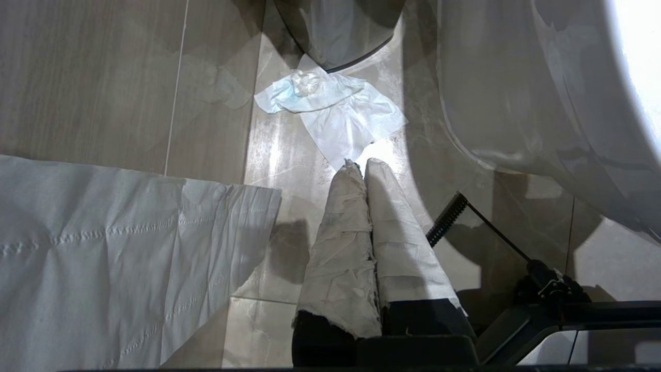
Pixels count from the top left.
**Give me the range from the camera to the paper sheet seen at (104, 248). Answer in centimetres. Tell me briefly.**
13.0 centimetres.

**Compared with point (195, 94), is point (137, 207) closer to the camera? Write 1 for yes and 0 for no.**
1

**depth from camera for point (461, 270)
Answer in centimetres. Tell me briefly.**
65.1 centimetres from the camera.

**depth of point (304, 62)
Answer in centimetres. Tell me briefly.**
62.7 centimetres.

**How far is point (239, 296) from me, looking through this camera (centimetres)? Tell me briefly.**
Estimated at 64.0 centimetres.

**Estimate depth: point (42, 292). Answer in centimetres. Tell me briefly.**
Close to 10.3 centimetres.

**Work out how far the paper sheet seen at (104, 248) is from point (239, 296). Answer in centimetres. Tell me briefly.**
Best guess: 54.9 centimetres.

